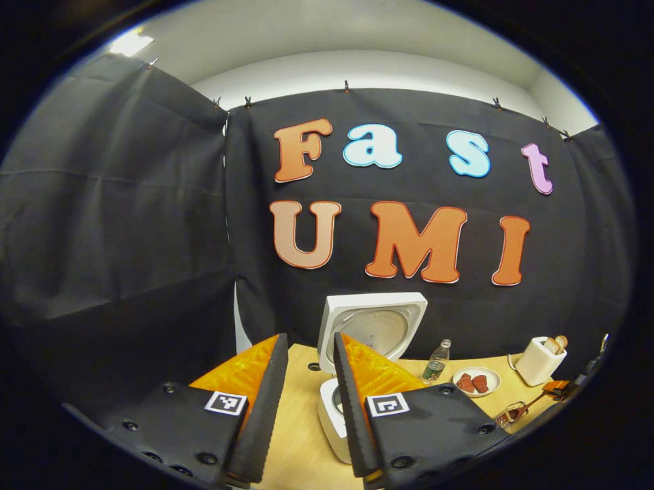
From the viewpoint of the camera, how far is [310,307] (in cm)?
90.1

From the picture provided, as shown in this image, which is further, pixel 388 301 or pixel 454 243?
pixel 454 243

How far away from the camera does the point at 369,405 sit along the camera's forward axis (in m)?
0.061

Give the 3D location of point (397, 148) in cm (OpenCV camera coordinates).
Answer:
(27.4, -41.3, 72.3)

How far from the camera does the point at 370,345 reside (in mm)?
431

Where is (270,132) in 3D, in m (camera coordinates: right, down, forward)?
(-0.254, -0.601, 0.868)

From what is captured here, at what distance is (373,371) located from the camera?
9.2cm

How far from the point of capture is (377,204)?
0.751 m

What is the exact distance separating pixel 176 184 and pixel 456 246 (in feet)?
3.465

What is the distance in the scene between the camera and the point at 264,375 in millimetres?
86

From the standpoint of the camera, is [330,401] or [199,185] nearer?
[330,401]

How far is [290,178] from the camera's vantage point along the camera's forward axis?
85.0 cm

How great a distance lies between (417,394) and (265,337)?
1132 mm

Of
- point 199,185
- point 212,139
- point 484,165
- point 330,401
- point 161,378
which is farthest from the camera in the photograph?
point 212,139

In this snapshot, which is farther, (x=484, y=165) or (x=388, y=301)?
(x=484, y=165)

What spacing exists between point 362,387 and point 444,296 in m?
0.770

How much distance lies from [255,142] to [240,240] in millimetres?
547

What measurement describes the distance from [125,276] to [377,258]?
0.837 metres

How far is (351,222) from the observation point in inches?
30.93

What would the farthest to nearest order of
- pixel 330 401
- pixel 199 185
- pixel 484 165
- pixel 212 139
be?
pixel 212 139 > pixel 199 185 > pixel 484 165 > pixel 330 401

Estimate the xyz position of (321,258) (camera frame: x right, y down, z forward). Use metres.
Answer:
(-0.022, 0.062, 0.844)

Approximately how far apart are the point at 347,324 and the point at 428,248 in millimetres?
478

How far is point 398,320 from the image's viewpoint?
1.395 ft
